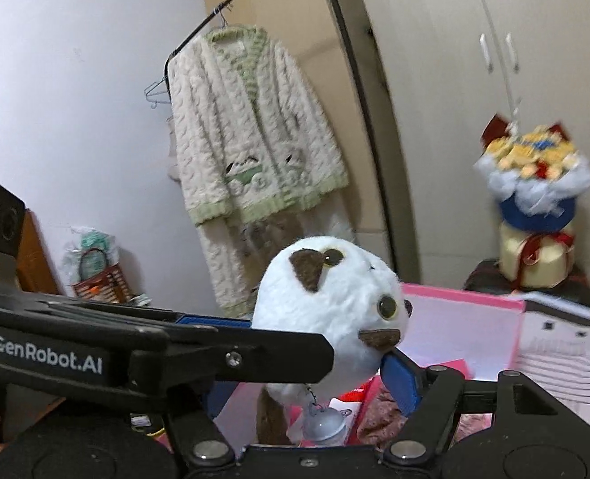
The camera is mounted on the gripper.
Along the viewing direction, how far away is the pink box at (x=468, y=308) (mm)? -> 289
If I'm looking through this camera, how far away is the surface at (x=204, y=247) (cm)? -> 104.7
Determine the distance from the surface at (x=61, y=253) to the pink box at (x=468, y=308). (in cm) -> 146.0
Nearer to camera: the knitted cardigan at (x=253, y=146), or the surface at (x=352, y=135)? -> knitted cardigan at (x=253, y=146)
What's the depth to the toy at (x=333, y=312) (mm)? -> 122
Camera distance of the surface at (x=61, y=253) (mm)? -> 1171
